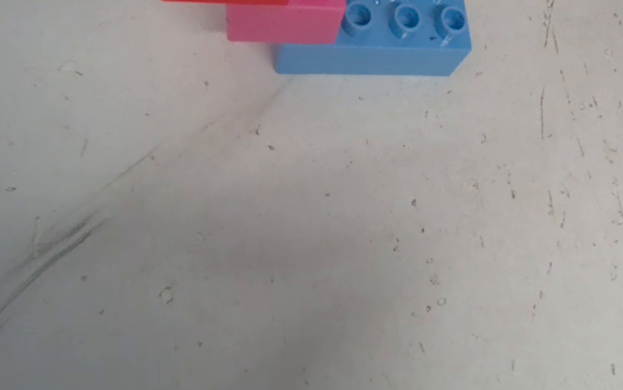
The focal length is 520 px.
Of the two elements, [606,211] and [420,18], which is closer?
[420,18]

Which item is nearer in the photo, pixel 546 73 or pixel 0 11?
pixel 0 11

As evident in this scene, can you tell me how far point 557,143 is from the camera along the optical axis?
0.609ft

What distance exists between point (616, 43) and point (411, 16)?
0.103 metres

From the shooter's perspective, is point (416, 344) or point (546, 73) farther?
point (546, 73)

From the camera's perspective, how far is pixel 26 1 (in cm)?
16.8

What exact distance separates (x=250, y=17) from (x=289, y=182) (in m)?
0.049

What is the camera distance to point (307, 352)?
0.514 ft

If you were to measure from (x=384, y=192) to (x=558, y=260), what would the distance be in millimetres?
67

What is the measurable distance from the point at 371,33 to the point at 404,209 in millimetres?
55

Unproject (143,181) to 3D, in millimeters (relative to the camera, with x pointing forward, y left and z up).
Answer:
(161, 48, 4)

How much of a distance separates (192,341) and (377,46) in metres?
0.098

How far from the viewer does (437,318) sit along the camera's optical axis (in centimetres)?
16.5

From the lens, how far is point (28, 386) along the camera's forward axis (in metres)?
0.146

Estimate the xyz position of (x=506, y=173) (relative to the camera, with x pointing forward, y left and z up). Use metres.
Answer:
(0.180, -0.071, 0.007)

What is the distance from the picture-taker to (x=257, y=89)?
6.79 inches

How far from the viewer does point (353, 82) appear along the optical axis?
178 mm

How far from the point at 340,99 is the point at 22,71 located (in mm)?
94

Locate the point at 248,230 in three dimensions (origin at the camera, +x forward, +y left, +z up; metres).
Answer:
(0.162, 0.018, -0.010)

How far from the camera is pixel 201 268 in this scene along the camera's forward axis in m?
0.158

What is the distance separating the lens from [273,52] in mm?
176
